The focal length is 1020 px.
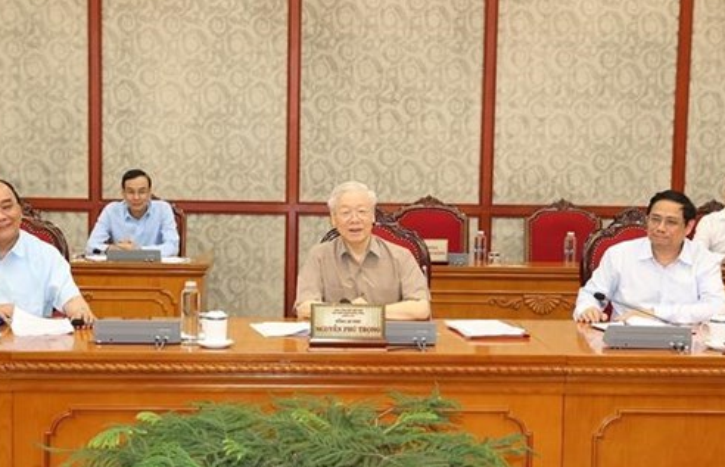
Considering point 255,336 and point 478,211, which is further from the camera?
point 478,211

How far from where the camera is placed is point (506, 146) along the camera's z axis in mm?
7299

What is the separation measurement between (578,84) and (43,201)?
386cm

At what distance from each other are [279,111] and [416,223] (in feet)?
5.27

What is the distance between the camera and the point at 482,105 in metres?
7.25

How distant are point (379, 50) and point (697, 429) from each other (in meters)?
4.89

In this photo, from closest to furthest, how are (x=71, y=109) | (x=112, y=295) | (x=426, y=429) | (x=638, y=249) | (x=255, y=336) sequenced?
1. (x=426, y=429)
2. (x=255, y=336)
3. (x=638, y=249)
4. (x=112, y=295)
5. (x=71, y=109)

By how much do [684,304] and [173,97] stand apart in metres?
4.35

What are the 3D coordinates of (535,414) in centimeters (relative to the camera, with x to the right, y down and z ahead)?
(45, 47, 266)

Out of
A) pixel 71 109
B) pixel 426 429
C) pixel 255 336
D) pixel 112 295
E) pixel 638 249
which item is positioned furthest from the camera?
pixel 71 109

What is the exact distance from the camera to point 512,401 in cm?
266

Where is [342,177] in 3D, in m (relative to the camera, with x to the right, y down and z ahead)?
(-0.14, -0.40, 7.24)

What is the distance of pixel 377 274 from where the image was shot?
144 inches

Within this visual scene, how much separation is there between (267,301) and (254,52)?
176 cm

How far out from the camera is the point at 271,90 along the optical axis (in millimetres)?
7141

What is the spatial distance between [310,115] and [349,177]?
52 centimetres

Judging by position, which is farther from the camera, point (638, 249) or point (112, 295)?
point (112, 295)

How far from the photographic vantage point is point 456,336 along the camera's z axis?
299 cm

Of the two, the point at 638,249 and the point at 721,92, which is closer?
the point at 638,249

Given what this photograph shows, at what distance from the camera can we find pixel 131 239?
6.10 metres

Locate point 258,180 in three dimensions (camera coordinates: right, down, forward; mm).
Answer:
(-733, -374, 7181)

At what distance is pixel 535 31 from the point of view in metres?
7.23

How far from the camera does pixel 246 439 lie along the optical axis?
1.93m
